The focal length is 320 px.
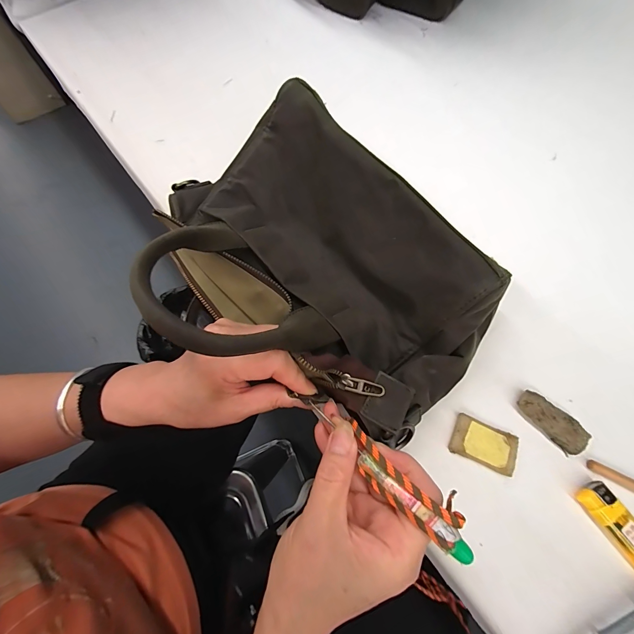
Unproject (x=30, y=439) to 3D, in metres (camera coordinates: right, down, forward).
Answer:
(-0.234, 0.100, 0.259)

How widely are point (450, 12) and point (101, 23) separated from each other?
1.721 feet

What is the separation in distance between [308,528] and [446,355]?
0.146 meters

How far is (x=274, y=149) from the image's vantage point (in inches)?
11.08

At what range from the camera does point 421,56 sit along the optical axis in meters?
0.432

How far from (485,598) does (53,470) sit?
0.498m

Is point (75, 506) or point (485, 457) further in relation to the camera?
point (75, 506)

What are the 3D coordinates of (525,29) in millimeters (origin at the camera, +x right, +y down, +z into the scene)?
(286, -395, 434)

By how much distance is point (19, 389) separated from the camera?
265 mm

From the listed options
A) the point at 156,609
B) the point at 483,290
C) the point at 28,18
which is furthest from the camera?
the point at 28,18

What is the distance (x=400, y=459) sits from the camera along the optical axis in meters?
0.183

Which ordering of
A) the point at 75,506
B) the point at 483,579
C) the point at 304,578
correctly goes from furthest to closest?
the point at 75,506
the point at 483,579
the point at 304,578

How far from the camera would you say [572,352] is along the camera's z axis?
0.929ft

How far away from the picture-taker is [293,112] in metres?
0.259

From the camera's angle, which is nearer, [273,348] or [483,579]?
[273,348]

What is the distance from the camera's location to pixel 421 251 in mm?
219

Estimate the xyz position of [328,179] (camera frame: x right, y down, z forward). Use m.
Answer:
(0.009, -0.110, 0.254)

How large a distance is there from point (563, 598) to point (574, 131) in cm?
46.7

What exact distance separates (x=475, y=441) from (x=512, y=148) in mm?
349

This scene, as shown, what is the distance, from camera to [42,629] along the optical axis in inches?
7.33

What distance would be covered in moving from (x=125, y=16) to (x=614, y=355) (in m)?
0.773

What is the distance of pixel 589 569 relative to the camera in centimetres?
22.0

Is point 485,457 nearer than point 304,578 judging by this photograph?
No
